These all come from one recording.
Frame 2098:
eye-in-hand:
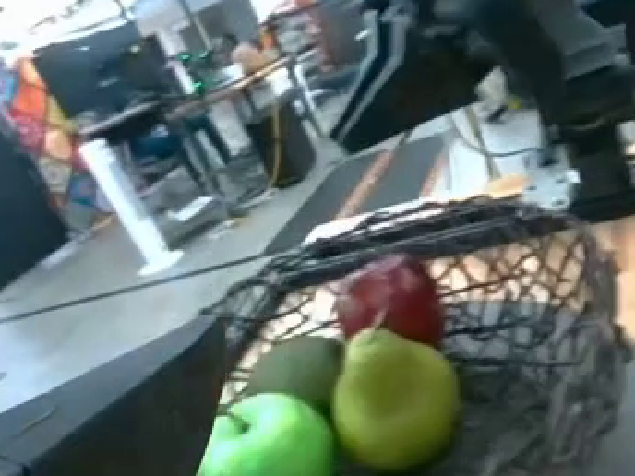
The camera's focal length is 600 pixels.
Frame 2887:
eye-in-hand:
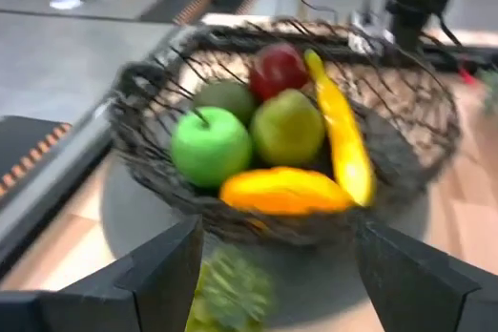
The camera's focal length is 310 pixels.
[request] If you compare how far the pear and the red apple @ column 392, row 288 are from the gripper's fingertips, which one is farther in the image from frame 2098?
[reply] the red apple
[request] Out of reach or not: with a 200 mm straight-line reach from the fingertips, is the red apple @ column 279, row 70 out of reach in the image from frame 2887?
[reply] yes
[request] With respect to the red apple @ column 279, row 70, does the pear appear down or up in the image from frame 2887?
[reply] down
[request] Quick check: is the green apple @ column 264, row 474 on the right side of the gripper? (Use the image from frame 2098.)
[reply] no
